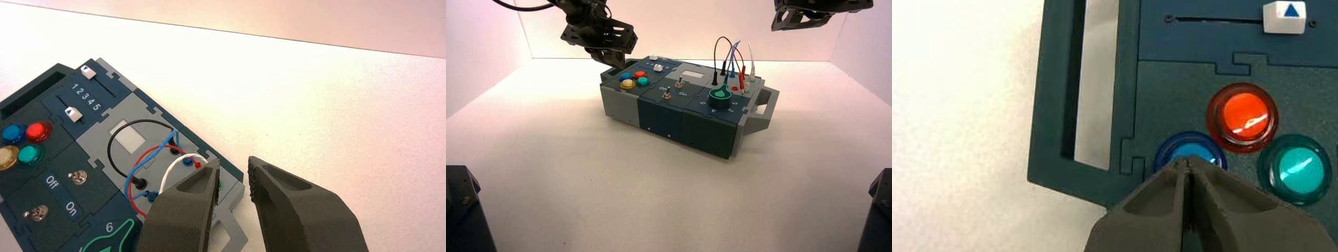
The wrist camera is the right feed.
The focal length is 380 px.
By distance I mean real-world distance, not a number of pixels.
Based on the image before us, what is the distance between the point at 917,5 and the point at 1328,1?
10.94 inches

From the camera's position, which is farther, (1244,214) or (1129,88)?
(1129,88)

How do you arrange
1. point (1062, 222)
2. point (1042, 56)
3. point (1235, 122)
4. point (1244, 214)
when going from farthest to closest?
point (1062, 222) → point (1042, 56) → point (1235, 122) → point (1244, 214)

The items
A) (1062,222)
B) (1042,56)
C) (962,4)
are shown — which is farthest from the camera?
(962,4)

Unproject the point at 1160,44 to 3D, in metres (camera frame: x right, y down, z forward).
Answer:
(0.022, -0.040, 0.181)

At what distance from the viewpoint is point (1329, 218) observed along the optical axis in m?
0.162

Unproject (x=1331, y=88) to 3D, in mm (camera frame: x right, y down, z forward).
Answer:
(103, -17, 170)

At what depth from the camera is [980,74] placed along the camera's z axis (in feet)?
0.927

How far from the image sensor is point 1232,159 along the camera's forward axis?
170 millimetres

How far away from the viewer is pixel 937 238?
270 millimetres

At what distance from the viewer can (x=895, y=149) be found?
0.281 m

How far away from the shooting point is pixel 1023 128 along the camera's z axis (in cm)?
27.5

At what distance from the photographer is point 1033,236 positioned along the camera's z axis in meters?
0.265

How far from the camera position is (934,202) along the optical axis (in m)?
0.274

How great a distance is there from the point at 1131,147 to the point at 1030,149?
4.6 centimetres

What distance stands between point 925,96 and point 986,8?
77 mm

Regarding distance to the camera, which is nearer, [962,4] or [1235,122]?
[1235,122]

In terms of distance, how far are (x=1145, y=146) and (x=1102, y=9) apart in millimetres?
140

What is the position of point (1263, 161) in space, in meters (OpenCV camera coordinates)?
(0.067, 0.016, 0.165)

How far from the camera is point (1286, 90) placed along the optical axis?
17.2cm

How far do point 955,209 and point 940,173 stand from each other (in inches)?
1.06

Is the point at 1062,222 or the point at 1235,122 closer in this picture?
the point at 1235,122

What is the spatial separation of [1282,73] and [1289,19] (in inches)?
1.00
